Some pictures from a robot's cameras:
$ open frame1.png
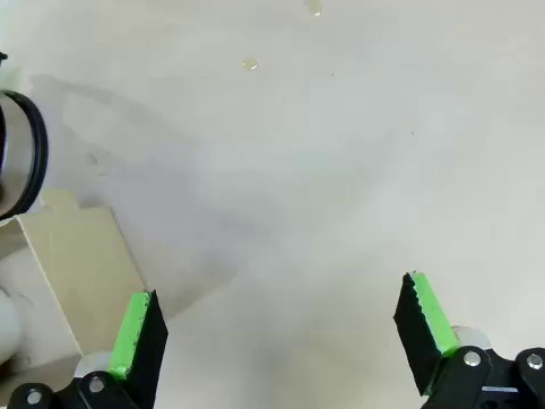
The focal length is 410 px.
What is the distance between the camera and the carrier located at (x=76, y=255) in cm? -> 18.2cm
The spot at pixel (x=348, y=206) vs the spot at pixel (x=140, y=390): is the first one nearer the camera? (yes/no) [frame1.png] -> no
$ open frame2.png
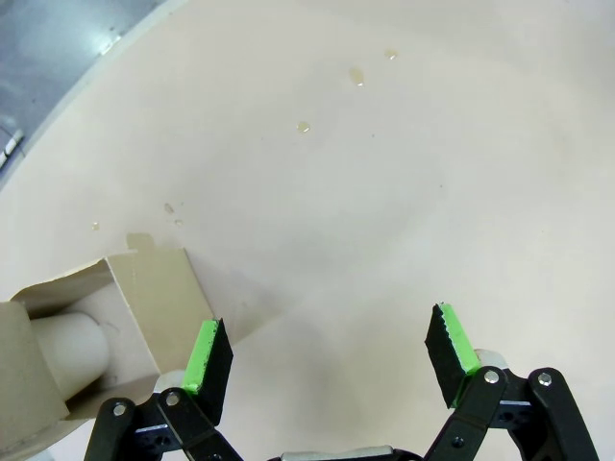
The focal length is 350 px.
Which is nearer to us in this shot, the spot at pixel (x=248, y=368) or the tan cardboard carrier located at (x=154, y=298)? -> the tan cardboard carrier located at (x=154, y=298)
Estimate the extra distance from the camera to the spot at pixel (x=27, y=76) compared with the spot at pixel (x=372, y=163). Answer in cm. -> 117.1cm
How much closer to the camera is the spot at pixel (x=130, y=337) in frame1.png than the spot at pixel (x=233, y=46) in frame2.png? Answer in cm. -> 14.6cm
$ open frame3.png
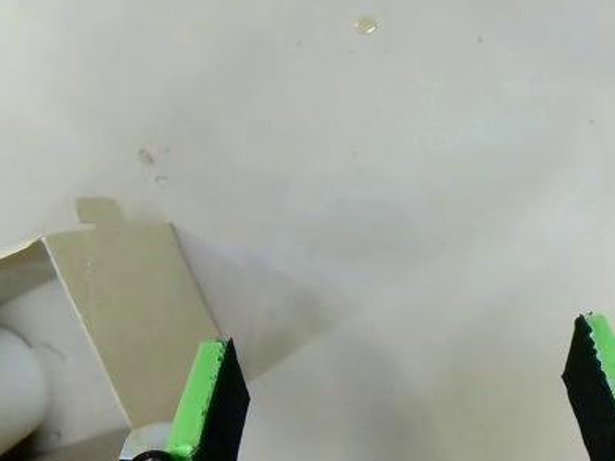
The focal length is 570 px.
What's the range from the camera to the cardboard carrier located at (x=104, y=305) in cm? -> 18.0cm
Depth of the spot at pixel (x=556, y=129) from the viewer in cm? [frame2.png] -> 21.5cm
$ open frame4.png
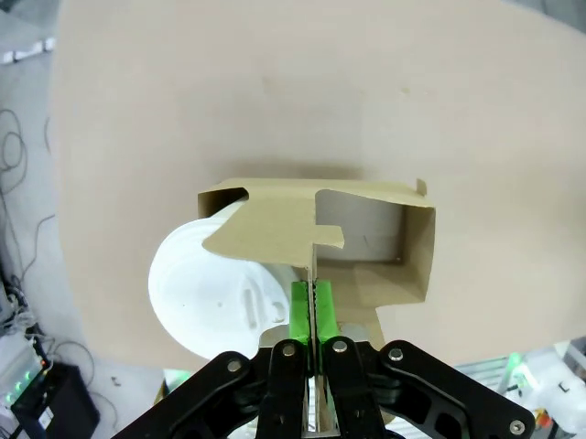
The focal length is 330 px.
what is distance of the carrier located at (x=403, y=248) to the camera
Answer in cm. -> 40.5cm
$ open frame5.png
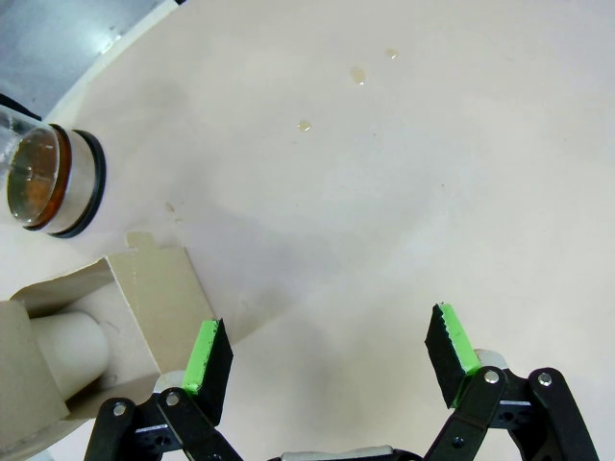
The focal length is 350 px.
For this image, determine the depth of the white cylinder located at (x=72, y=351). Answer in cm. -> 21.2cm
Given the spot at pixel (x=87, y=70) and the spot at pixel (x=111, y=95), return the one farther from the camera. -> the spot at pixel (x=87, y=70)
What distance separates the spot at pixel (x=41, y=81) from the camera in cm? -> 135.2cm
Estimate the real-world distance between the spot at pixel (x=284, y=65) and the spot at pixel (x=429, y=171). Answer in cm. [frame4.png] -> 22.7cm
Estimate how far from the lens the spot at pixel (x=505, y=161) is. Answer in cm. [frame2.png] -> 22.1cm
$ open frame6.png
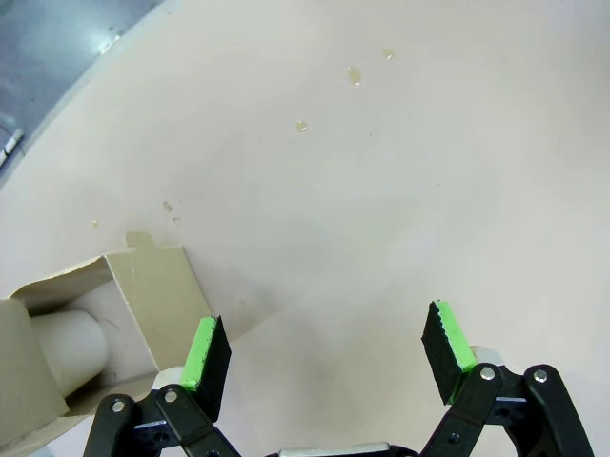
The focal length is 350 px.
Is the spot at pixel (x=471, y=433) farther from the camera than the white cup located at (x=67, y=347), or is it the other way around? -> the white cup located at (x=67, y=347)
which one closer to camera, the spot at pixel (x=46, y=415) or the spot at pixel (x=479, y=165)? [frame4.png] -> the spot at pixel (x=479, y=165)
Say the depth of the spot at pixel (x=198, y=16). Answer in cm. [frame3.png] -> 25.7cm
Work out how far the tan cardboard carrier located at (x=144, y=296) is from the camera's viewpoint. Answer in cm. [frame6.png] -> 17.5cm
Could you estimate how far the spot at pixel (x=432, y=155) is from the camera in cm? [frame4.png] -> 39.8cm
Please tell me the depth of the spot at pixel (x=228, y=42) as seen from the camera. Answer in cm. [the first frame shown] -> 24.1cm
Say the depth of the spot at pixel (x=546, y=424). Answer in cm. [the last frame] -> 6.6cm
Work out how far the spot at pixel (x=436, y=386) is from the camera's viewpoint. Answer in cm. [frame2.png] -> 22.1cm
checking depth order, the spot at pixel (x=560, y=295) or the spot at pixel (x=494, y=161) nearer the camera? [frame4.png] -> the spot at pixel (x=494, y=161)
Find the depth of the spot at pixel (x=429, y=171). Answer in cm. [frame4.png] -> 40.3cm
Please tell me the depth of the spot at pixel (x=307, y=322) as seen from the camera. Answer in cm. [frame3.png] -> 24.3cm
